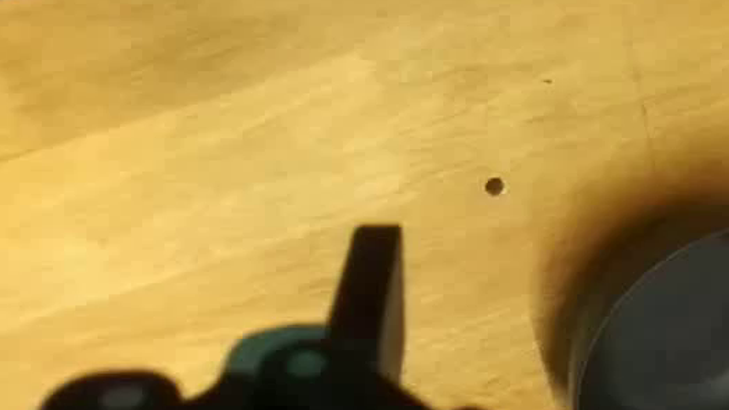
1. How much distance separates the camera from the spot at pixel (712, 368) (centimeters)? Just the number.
53.8
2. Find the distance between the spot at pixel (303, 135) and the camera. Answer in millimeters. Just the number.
471
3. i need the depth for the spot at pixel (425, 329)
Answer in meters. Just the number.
0.518
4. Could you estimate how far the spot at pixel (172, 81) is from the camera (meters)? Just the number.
0.458
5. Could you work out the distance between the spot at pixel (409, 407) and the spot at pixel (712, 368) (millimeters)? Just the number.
474
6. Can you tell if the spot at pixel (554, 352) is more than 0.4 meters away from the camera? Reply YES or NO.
YES
